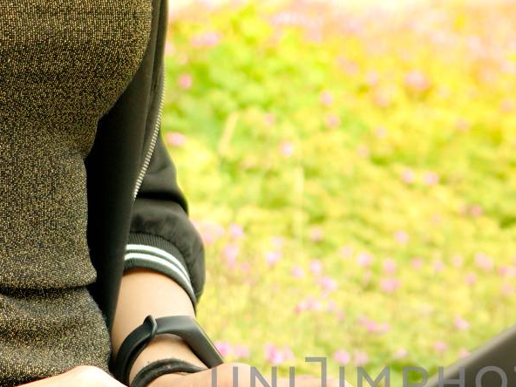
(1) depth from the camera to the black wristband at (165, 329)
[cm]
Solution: About 146 cm
